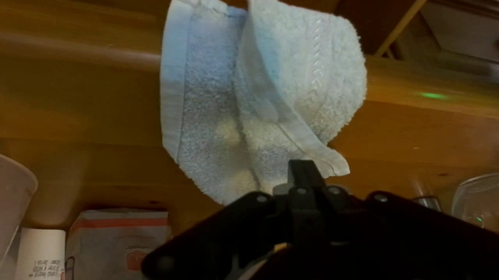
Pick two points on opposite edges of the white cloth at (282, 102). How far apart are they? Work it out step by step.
Physical span ≈ 12.9 cm
Edge pixels: (161, 102), (362, 102)
Span in pixels = 362 - 161 = 201 px
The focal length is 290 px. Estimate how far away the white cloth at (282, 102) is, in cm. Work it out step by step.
Distance = focal length * physical span / span in pixels = 290 * 12.9 / 201 = 18.6 cm
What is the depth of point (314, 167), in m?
0.155
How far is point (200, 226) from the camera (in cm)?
10.2
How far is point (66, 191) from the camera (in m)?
0.268
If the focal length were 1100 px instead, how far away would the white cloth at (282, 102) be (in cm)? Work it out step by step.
Distance = focal length * physical span / span in pixels = 1100 * 12.9 / 201 = 70.6 cm
